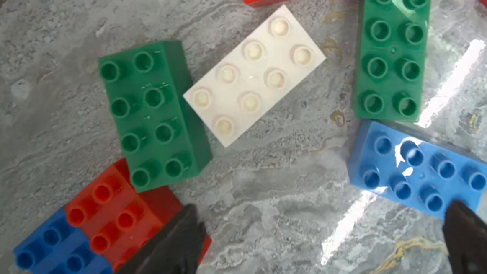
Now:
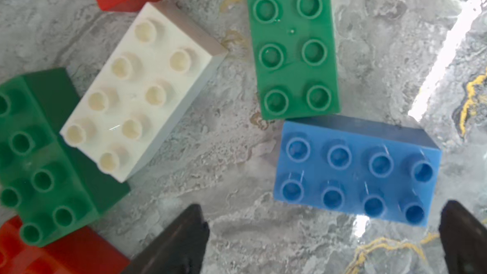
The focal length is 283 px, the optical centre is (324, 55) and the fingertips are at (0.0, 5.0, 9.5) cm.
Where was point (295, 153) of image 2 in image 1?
[379, 148]
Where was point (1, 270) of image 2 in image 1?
[98, 207]
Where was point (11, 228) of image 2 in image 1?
[116, 171]
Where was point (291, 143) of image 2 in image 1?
[379, 139]
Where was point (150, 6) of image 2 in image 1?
[285, 7]
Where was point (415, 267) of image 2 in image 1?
[443, 267]
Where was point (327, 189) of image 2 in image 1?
[401, 183]
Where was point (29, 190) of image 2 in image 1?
[144, 140]
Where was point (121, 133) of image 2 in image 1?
[238, 105]
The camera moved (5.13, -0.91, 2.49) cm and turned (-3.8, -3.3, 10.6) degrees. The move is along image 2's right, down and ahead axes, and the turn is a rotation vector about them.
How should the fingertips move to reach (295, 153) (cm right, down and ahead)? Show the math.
In image 1: (379, 148)
Lens distortion: small
Without the rotation = (379, 148) rotated by (3.8, 3.3, -10.6) degrees = (409, 116)
Disparity in x = 409 - 295 = 114 px
Pixels from centre = 409 - 324 = 85 px
Depth = (focal length × move right - pixels from centre × move ahead) / disparity = (283 × 5.13 - 85 × 2.49) / 114 = (1451.79 - 211.65) / 114 = 1240.14 / 114 = 10.9 cm
Right of the camera ≈ -1.1 cm
Down from the camera ≈ 3.5 cm
Offset = (right, down, depth) - fingertips = (-1.1, 3.5, 10.9) - (0.0, 5.0, 9.5) = (-1.1, -1.5, 1.4) cm
Would closing now pinch that exact spot? no
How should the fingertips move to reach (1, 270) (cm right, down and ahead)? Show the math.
In image 1: (98, 207)
Lens distortion: small
Without the rotation = (98, 207) rotated by (3.8, 3.3, -10.6) degrees = (158, 213)
Disparity in x = 158 - 1 = 157 px
Pixels from centre = 158 - 324 = -166 px
Depth = (focal length × move right - pixels from centre × move ahead) / disparity = (283 × 5.13 - (-166) × 2.49) / 157 = (1451.79 - (-413.34)) / 157 = 1865.13 / 157 = 11.9 cm
Right of the camera ≈ -13.7 cm
Down from the camera ≈ 8.6 cm
Offset = (right, down, depth) - fingertips = (-13.7, 8.6, 11.9) - (0.0, 5.0, 9.5) = (-13.7, 3.6, 2.4) cm
Would closing now pinch that exact spot? no
